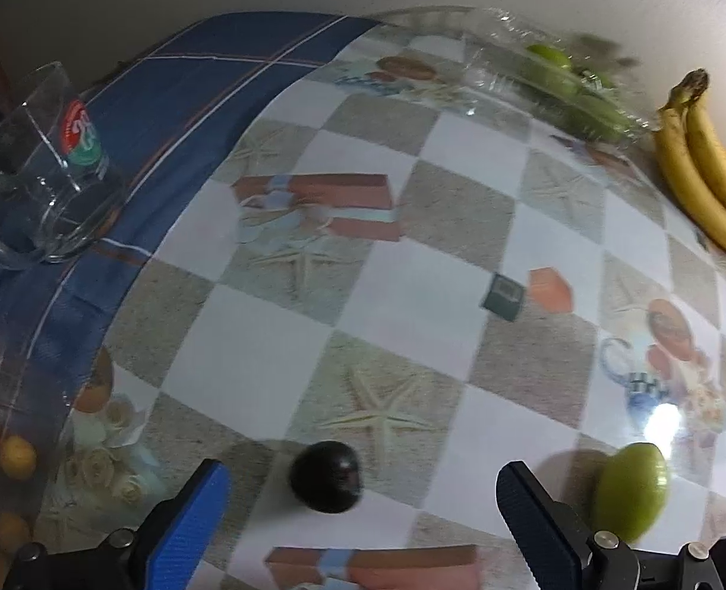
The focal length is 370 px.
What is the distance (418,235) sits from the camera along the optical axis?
0.643 ft

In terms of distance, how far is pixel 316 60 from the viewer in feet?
0.96

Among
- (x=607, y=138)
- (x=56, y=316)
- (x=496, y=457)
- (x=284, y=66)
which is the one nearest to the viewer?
(x=496, y=457)

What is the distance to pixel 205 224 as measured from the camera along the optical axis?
197 millimetres

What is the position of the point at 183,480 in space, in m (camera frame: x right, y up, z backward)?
(-0.081, -0.080, -0.134)

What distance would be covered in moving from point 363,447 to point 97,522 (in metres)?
0.14

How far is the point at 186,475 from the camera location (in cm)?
13.5

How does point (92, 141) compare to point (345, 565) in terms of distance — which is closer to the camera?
point (345, 565)

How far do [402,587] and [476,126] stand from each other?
288mm

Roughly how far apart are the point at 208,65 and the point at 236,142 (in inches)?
6.62

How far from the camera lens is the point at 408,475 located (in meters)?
0.14

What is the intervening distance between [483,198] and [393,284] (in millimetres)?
85

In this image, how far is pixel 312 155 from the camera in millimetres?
220

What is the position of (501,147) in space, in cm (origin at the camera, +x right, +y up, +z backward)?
(9.8, 10.9, -23.5)

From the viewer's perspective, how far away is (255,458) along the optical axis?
14.1 centimetres

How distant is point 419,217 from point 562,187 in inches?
4.56

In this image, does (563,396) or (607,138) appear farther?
(607,138)

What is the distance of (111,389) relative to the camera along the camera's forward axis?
151mm

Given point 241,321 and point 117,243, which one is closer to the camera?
point 241,321

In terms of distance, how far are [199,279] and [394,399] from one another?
118 millimetres

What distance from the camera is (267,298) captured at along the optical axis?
176 mm

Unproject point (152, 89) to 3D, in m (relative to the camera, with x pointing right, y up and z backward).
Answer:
(-0.206, 0.220, -0.282)

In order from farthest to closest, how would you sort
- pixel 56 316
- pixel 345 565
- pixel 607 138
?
pixel 607 138, pixel 56 316, pixel 345 565
